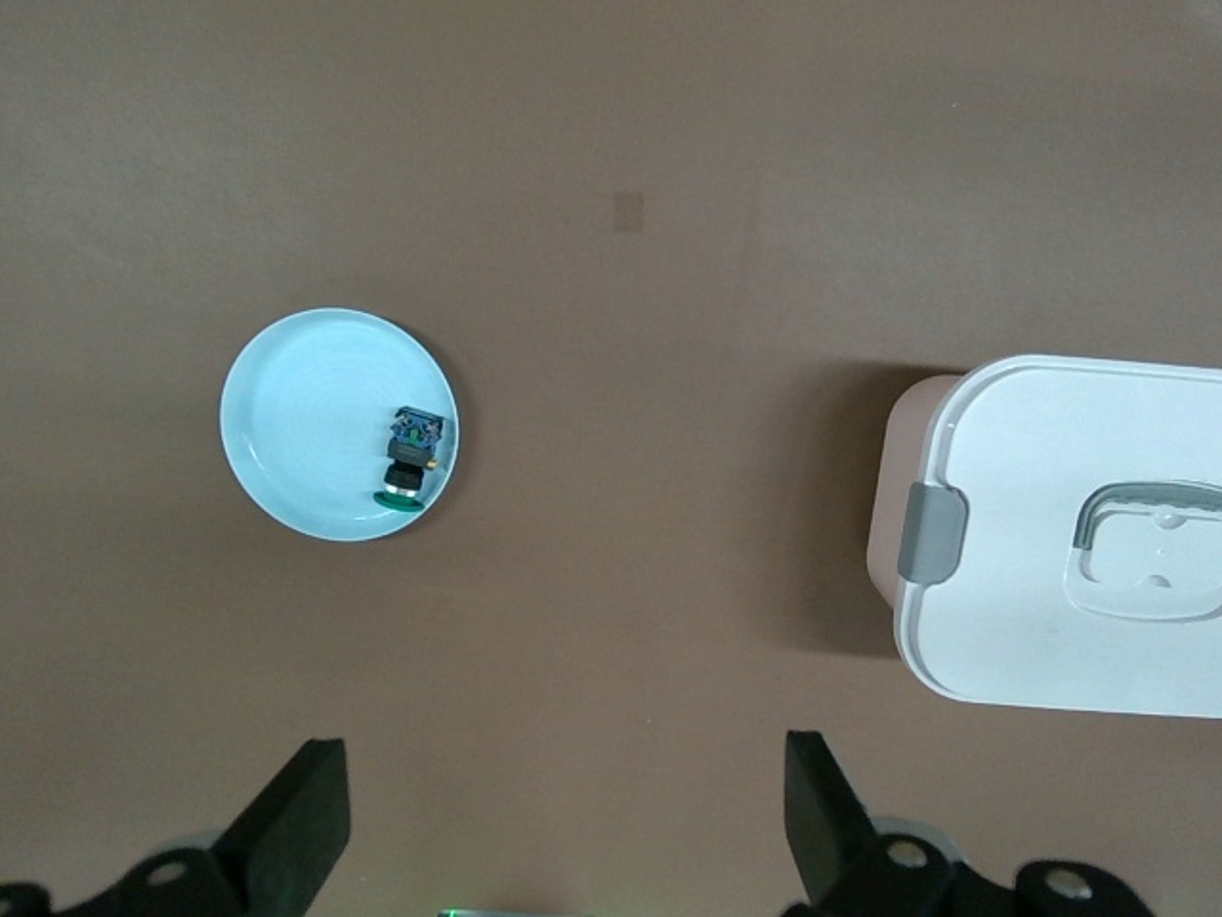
(1) Can you estimate how wide the plate at [308, 423] actually is? Give it in centimeters.
Solution: 18.7 centimeters
(2) At what distance from the camera does the component at [405, 459] appear? Give it in centimeters.
Solution: 57.9 centimeters
(3) What distance is the plate at [308, 423] from the camera at? Give it in centimeters.
Solution: 59.5 centimeters
